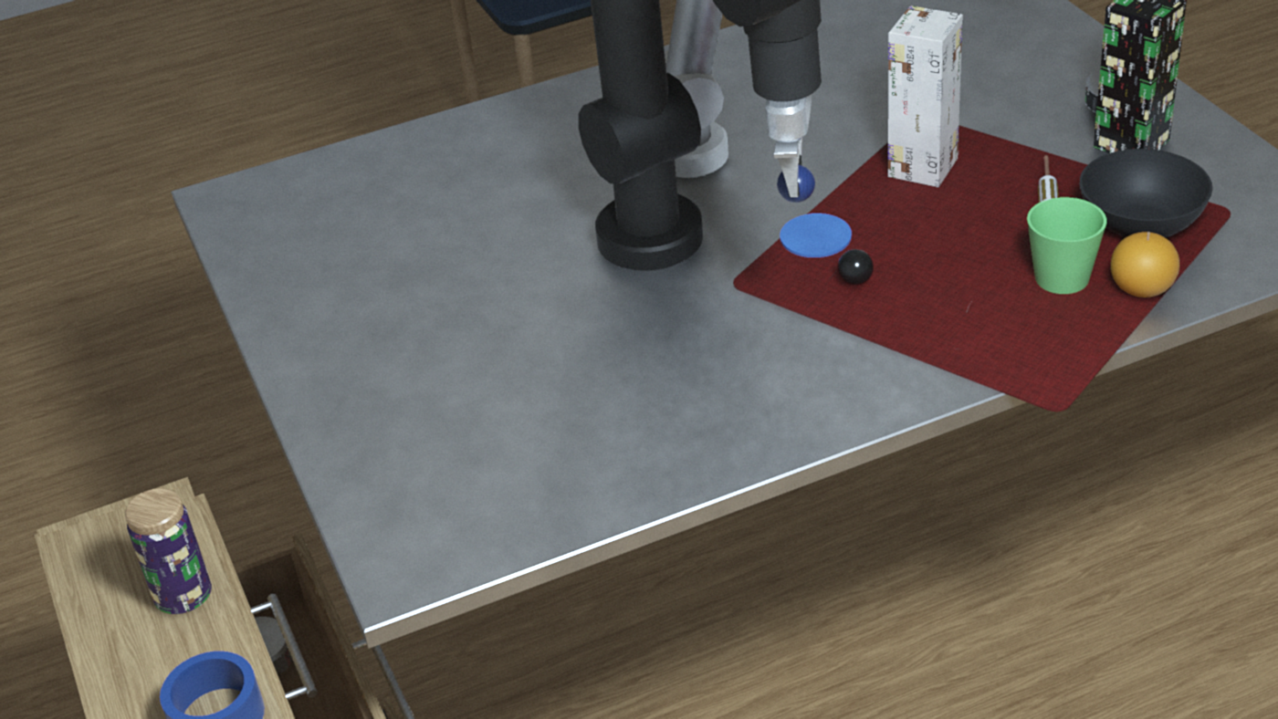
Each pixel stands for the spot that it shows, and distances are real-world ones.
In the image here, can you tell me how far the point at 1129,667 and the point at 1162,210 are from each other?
0.732 m

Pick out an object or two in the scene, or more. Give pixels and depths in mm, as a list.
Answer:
- bowl (1146, 191): 2229 mm
- ball (803, 185): 1879 mm

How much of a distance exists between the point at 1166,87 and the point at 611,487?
0.906m

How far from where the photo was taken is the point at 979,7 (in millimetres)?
2646

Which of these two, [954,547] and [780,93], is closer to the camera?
[780,93]

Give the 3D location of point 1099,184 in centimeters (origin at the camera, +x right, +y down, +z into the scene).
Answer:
(56.5, -21.5, 222.1)

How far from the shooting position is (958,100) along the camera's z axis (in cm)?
228.1

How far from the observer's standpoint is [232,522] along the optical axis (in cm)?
298.0

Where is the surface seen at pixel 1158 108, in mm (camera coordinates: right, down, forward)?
(653, -316, 2271)

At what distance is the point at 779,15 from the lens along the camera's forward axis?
173.9 cm

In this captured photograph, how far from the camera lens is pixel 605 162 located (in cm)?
214.5

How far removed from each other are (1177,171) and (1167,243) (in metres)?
0.189

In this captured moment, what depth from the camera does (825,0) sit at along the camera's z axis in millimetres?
2701

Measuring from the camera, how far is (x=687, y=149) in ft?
7.073

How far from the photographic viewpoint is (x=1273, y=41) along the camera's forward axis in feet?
12.716

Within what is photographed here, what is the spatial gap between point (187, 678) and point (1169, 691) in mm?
1395

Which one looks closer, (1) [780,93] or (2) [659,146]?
(1) [780,93]
